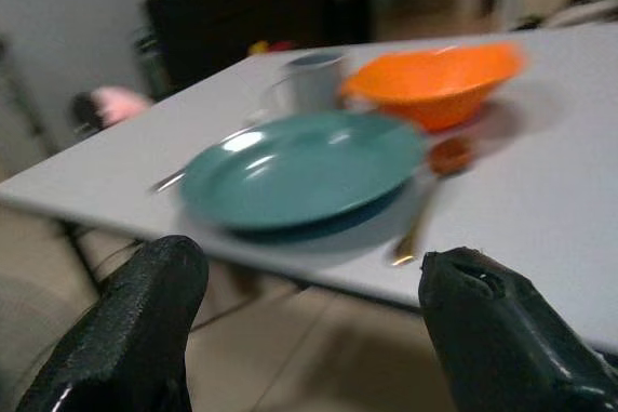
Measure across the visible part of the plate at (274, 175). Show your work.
Real size ≈ 23.5 cm
Endpoints: (181, 196), (425, 142)
Apparent size = sqrt((425 - 181)^2 + (196 - 142)^2) = 250 px
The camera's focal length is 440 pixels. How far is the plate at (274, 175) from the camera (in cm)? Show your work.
Depth = focal length * real size / apparent size = 440 * 23.5 / 250 = 41.4 cm
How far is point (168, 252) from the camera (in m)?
0.084
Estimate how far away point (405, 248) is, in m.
0.338
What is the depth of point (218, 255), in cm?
38.5
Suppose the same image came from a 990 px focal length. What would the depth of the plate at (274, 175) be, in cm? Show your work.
Depth = focal length * real size / apparent size = 990 * 23.5 / 250 = 93.1 cm
